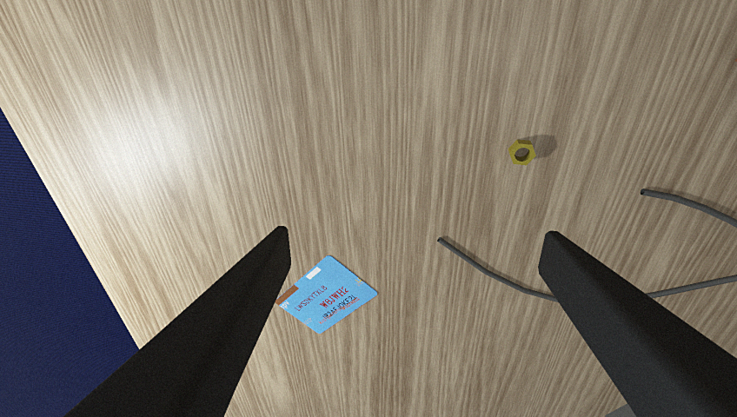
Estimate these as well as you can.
**Tell me the distance between the camera and the spot at pixel [384, 122]. Reply in plain English.**
Along the camera's viewing axis, the spot at pixel [384, 122] is 22.2 centimetres out.

**Tell me the distance between the camera and the card at pixel [325, 294]. Reply in plain English.**
Along the camera's viewing axis, the card at pixel [325, 294] is 31.4 centimetres out.

**Tell me the distance between the camera and the nut at pixel [524, 158]. Reply in plain English.**
Along the camera's viewing axis, the nut at pixel [524, 158] is 21.3 centimetres out.

**Tell me the distance between the camera and the spot at pixel [363, 2]. Reply in plain English.**
Along the camera's viewing axis, the spot at pixel [363, 2] is 19.0 centimetres out.

**Tell me the distance between the camera and the spot at pixel [366, 11]. Reply in plain English.**
Along the camera's viewing axis, the spot at pixel [366, 11] is 19.2 centimetres out.

